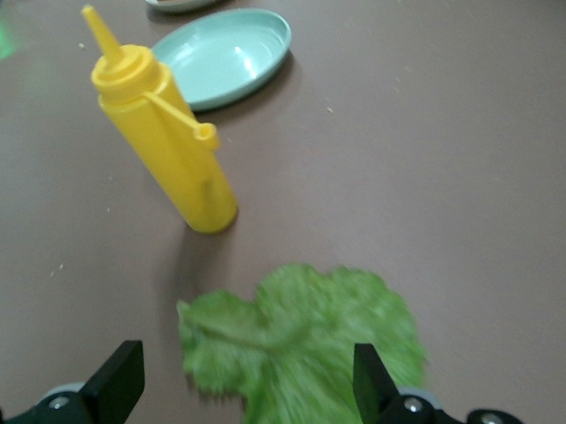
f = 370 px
From where the picture was taken, the spot at pixel (x=13, y=327) is about 30.3 cm away.
In this image, the depth of the spot at pixel (x=404, y=34) is roughly 42.9 cm.
The spot at pixel (x=332, y=243) sits 28.3 cm from the camera.
Looking through the camera, the spot at pixel (x=219, y=414) is about 22.6 cm away.
How much farther the spot at pixel (x=1, y=81) is than the spot at pixel (x=195, y=207) from the camera: 32.1 cm.
The estimated distance from the spot at pixel (x=404, y=34) to the spot at pixel (x=1, y=81) is 63.9 cm.
The depth of the spot at pixel (x=525, y=226) is 25.8 cm.
